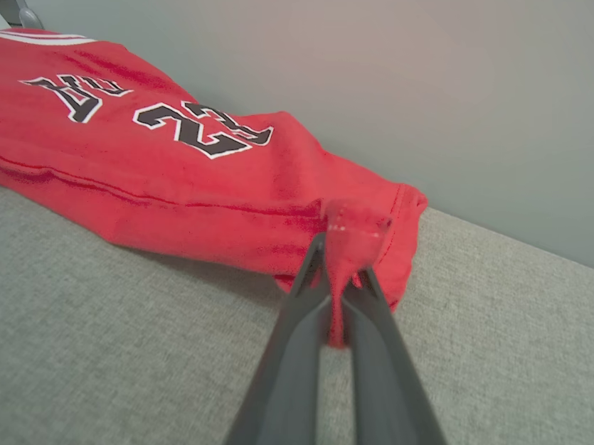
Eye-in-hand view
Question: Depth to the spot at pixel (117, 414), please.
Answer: Approx. 11.5cm

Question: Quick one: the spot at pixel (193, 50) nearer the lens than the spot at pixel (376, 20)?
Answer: Nope

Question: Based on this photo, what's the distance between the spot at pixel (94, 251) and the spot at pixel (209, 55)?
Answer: Approx. 32.9cm

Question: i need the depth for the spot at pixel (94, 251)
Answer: Approx. 15.1cm

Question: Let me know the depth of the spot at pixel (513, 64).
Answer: Approx. 25.0cm

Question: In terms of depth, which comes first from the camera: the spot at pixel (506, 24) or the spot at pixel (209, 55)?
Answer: The spot at pixel (506, 24)

